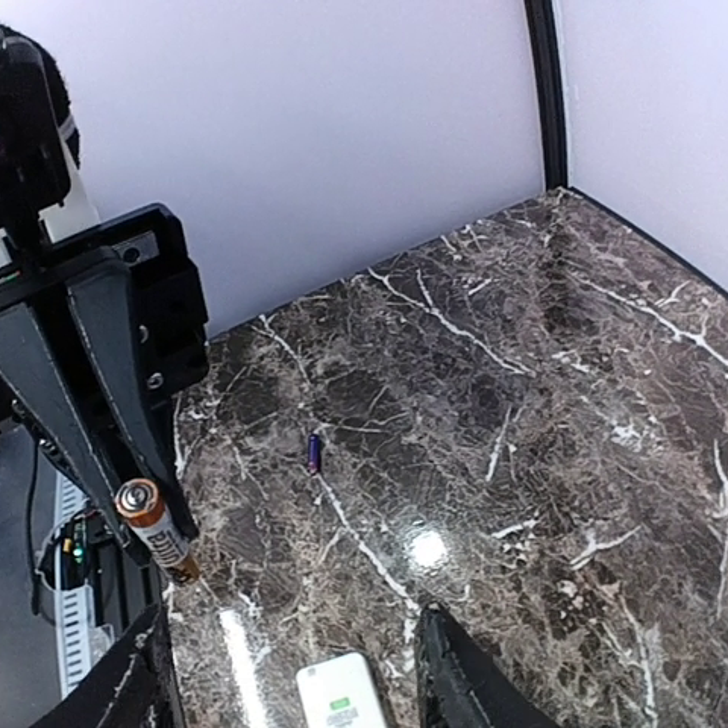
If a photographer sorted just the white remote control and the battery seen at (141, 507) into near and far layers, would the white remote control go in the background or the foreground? The background.
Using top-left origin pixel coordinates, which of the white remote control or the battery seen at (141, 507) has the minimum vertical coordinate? The battery.
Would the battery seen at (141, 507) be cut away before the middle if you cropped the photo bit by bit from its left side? Yes.
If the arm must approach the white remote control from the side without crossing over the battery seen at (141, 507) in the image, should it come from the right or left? Right.
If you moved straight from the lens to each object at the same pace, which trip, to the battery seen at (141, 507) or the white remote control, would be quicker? The battery.
